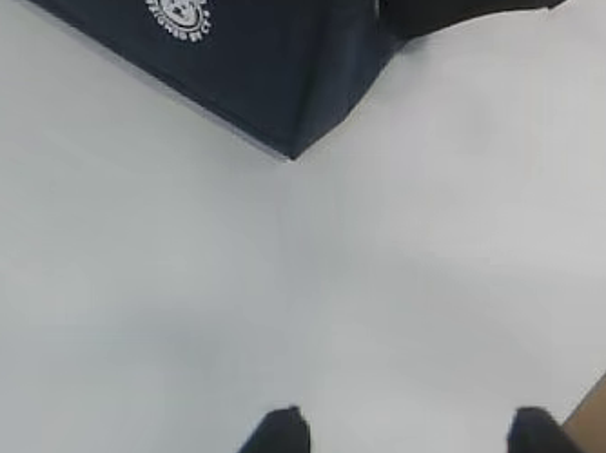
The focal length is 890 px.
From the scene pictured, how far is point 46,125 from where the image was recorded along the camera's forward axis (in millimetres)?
448

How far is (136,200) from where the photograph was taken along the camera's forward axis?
1.410 ft

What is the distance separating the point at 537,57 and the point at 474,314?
0.158m

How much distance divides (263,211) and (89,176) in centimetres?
8.4

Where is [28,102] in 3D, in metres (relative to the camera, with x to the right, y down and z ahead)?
(-0.133, -0.061, 0.455)

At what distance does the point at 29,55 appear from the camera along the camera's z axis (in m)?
0.469

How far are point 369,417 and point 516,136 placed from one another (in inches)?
6.57

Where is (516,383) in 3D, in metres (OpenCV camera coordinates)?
(0.094, 0.070, 0.387)

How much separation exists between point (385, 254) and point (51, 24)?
8.35 inches

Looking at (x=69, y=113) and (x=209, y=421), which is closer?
(x=209, y=421)

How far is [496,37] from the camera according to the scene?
0.480 m

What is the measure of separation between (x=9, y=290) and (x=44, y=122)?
89mm

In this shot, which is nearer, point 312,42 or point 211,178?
point 312,42

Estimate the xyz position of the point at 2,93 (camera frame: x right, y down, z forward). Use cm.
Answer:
(-14.6, -6.5, 45.7)

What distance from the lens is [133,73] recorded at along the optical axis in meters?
0.465

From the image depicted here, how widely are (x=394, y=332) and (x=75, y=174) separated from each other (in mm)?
169

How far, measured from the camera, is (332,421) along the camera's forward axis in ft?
1.246

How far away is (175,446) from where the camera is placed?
0.375 m

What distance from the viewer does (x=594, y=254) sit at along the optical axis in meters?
0.418

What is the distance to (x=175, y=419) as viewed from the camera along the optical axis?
381 mm

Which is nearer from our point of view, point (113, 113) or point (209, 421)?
point (209, 421)
